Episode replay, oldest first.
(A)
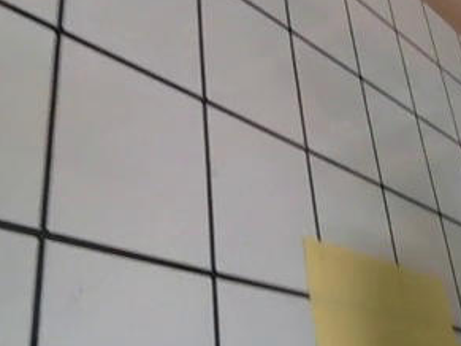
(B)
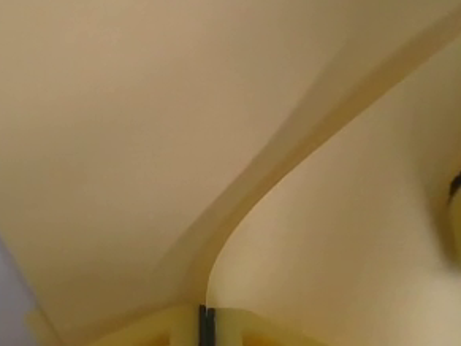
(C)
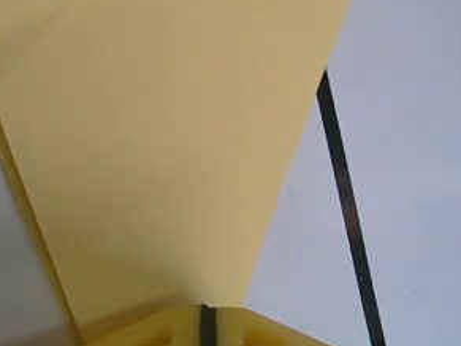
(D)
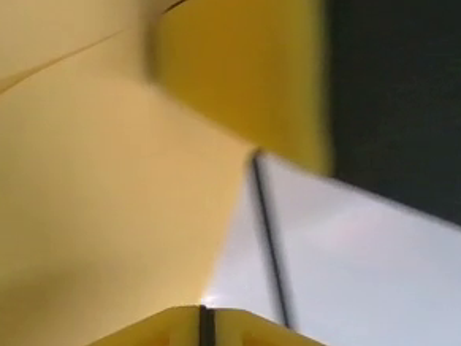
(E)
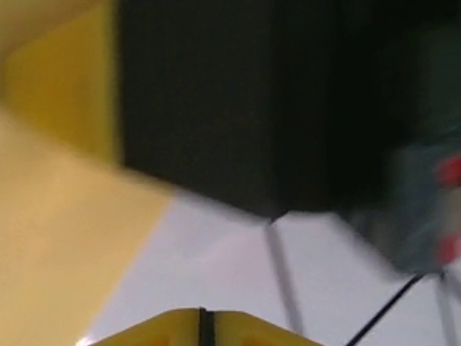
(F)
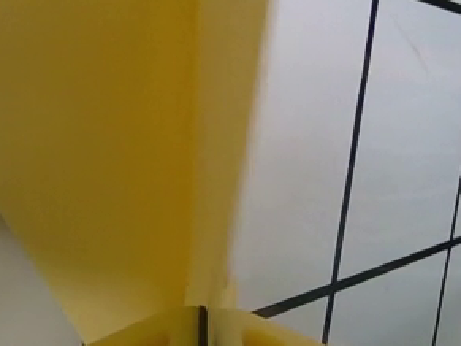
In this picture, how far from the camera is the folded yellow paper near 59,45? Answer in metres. Close to 0.110 m.
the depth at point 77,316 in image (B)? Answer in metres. Approximately 0.094 m.
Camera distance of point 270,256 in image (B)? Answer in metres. The depth is 0.101 m.
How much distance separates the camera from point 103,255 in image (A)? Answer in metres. It's about 0.270 m away.
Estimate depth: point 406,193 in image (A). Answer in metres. Estimated at 0.529 m.
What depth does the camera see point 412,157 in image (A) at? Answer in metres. It's roughly 0.563 m from the lens.
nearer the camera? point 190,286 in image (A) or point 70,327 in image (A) It looks like point 70,327 in image (A) is nearer.
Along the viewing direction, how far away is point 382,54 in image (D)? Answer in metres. 0.085 m.
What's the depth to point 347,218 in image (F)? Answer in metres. It's about 0.211 m away.
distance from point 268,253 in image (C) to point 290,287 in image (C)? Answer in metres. ~0.008 m
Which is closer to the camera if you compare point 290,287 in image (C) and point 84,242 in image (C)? Point 84,242 in image (C).
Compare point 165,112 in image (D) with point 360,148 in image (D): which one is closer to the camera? Point 360,148 in image (D), I think.
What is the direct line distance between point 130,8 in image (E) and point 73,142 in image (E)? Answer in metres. It comes to 0.031 m.
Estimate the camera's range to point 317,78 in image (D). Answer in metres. About 0.088 m from the camera.
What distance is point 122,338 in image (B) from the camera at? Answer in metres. 0.082 m from the camera.
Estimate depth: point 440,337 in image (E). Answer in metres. I'd estimate 0.310 m.
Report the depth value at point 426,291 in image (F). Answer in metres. About 0.278 m from the camera.
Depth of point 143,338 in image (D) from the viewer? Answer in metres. Roughly 0.083 m.
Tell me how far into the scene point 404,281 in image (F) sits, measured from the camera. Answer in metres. The camera is 0.257 m from point 404,281 in image (F).
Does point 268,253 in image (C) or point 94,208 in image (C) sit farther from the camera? My answer is point 268,253 in image (C).
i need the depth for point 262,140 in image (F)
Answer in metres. Somewhere near 0.166 m.
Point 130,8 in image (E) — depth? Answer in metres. Depth: 0.124 m.
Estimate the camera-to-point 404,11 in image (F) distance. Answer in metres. About 0.211 m from the camera.
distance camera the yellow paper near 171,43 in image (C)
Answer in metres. Somewhere near 0.094 m.
